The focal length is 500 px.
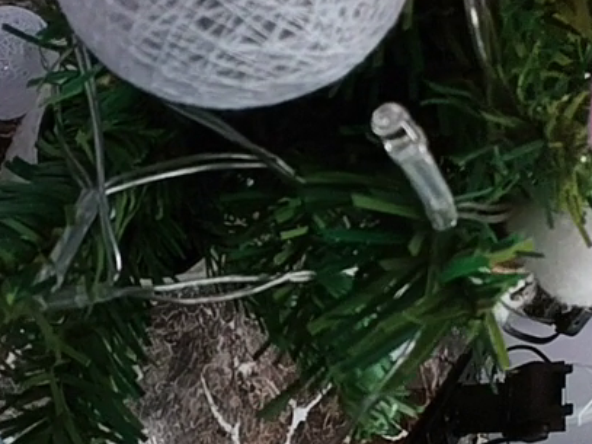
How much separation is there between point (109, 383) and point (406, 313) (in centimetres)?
8.3

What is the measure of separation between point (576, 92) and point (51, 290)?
0.314ft

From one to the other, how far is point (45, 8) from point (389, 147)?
0.261 metres

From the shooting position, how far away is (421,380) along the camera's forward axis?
1.710 feet

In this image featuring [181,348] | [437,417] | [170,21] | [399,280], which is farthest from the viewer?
[437,417]

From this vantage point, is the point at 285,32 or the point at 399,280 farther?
the point at 399,280

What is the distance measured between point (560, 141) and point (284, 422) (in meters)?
0.311

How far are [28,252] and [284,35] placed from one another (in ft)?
0.210

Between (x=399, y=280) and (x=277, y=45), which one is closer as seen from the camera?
(x=277, y=45)

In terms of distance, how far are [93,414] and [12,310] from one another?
4.7 cm

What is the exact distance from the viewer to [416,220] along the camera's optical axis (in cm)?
7.9

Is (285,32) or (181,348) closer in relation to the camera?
(285,32)

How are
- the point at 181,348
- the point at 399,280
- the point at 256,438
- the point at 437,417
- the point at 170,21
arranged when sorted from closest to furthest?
the point at 170,21, the point at 399,280, the point at 181,348, the point at 256,438, the point at 437,417

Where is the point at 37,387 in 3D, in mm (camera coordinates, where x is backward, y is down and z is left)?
(-113, 44, 67)

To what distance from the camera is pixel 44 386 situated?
113 mm

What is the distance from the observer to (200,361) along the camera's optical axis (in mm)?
288

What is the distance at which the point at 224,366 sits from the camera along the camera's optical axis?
0.303 metres

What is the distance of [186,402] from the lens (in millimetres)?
273

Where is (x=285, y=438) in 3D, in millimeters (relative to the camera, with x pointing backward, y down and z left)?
(-332, 154, 5)

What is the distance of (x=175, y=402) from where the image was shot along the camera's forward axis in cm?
26.7

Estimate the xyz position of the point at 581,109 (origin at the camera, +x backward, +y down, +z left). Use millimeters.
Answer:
(-65, -17, -43)

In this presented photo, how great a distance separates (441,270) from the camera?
7.5 centimetres

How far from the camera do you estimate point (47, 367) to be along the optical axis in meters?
0.116
